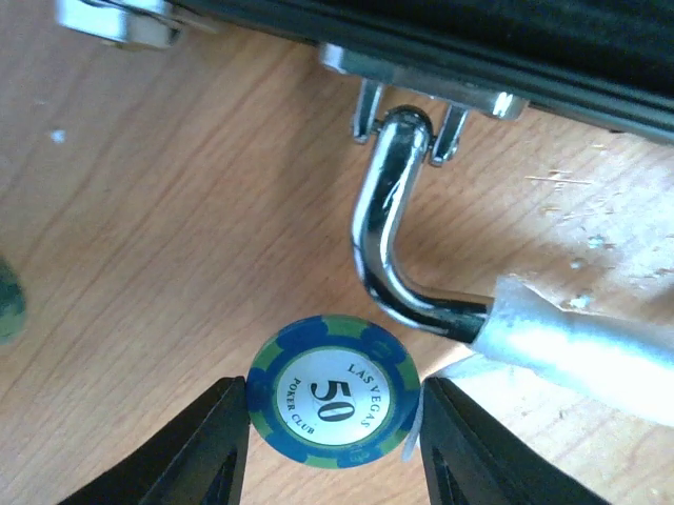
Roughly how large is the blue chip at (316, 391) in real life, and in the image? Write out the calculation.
Real span ≈ 3.9 cm
Endpoints: (246, 391), (418, 391)
Span in the image = 418 - 246 = 172 px
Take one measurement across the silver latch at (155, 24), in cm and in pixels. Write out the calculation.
Real span ≈ 3.1 cm
Endpoints: (60, 24), (218, 24)
Span in the image = 218 - 60 = 158 px
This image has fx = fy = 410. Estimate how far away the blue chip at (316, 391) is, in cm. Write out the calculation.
Depth = focal length * real span / span in the image = 410 * 3.9 / 172 = 9.3 cm
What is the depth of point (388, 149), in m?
0.07
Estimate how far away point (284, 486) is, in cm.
13.8
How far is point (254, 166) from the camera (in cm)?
10.5
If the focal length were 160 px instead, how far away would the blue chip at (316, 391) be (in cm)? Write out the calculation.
Depth = focal length * real span / span in the image = 160 * 3.9 / 172 = 3.6 cm
